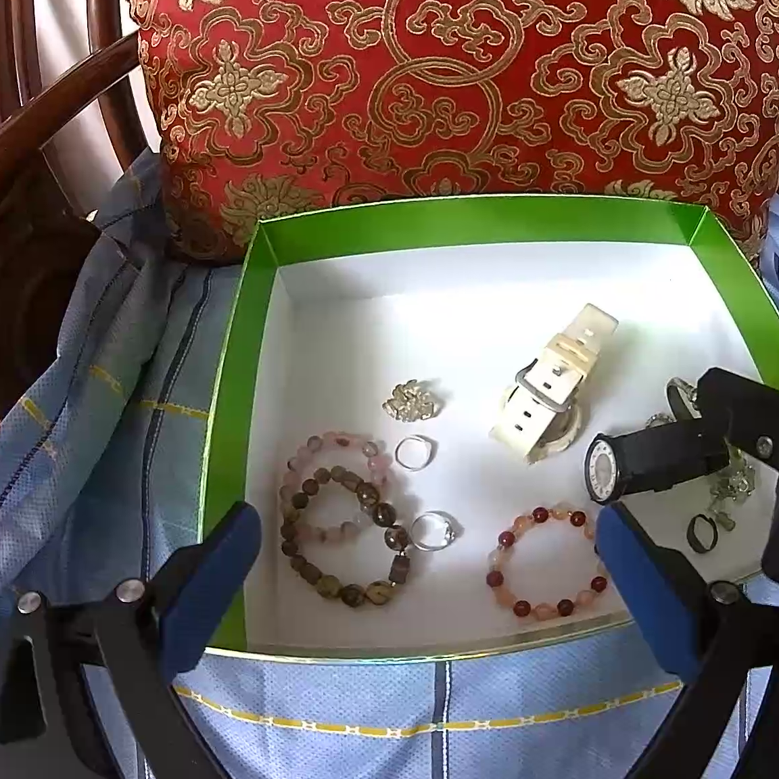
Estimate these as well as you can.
The side of the image the gold brooch must move toward to reach the green box seen at [230, 364] is the left.
To reach the blue cloth seen at [399, 715], the green box seen at [230, 364] would have to move horizontally in the image, toward the right.
The vertical direction in the picture that takes the blue cloth seen at [399, 715] to the gold brooch is up.
Carrying the cream watch to the gold brooch means a horizontal move to the left in the frame.
